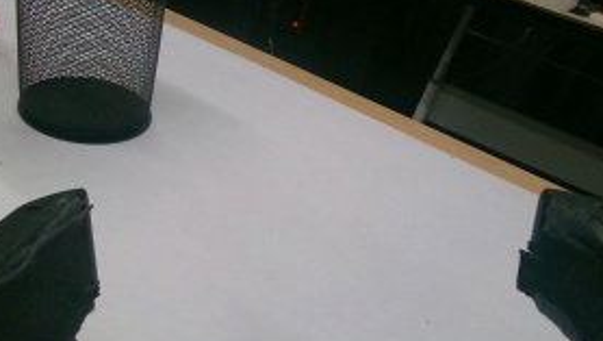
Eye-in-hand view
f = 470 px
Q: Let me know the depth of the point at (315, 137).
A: 0.377 m
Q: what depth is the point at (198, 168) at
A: 0.292 m
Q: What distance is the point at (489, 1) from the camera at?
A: 1.021 m
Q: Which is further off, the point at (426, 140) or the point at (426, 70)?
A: the point at (426, 70)
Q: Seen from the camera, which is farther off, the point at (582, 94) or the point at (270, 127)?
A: the point at (582, 94)
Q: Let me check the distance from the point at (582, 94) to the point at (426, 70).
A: 0.498 m
